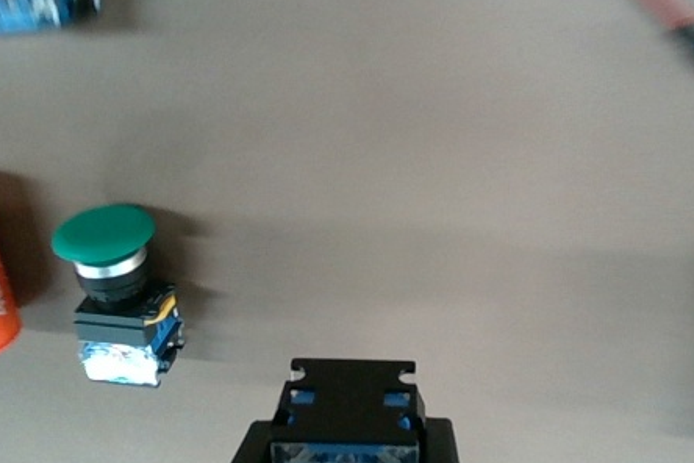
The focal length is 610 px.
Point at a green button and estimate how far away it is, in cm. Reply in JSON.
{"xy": [97, 236], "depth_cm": 24.4}
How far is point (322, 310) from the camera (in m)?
0.277
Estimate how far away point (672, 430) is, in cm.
28.4
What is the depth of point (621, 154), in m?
0.226
